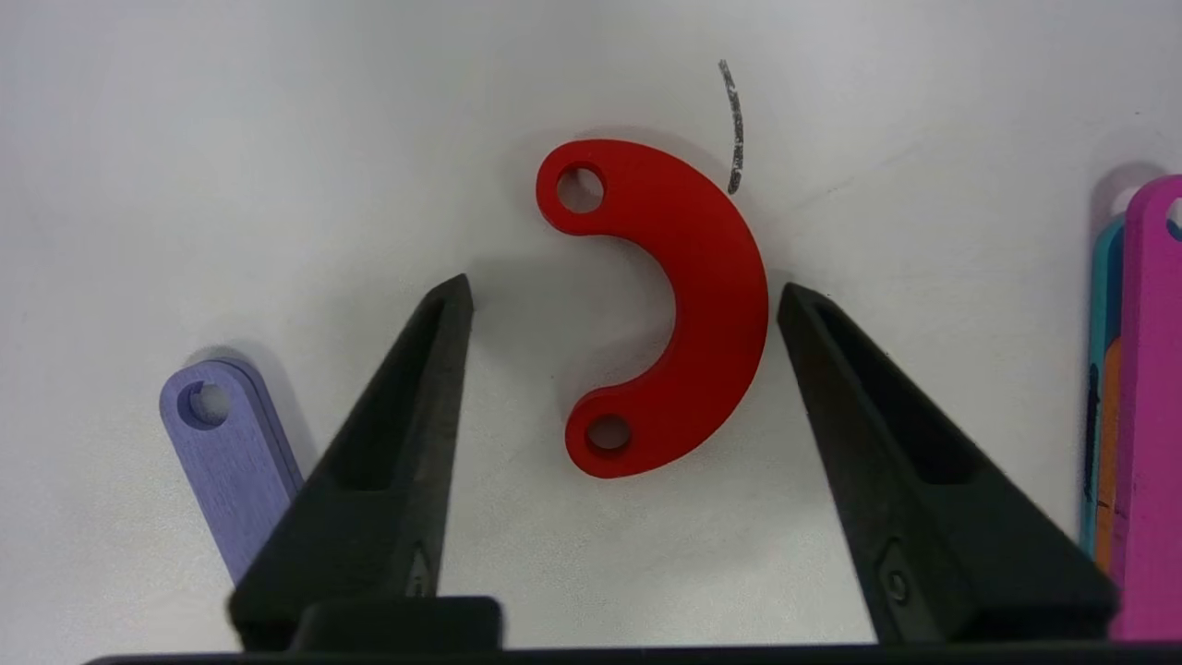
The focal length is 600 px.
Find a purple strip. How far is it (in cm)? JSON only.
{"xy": [231, 461], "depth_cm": 11.9}
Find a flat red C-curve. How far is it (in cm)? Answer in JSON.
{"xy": [703, 305], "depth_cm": 12.0}
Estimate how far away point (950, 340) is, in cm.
12.7
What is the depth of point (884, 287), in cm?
12.4
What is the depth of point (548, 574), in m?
0.132
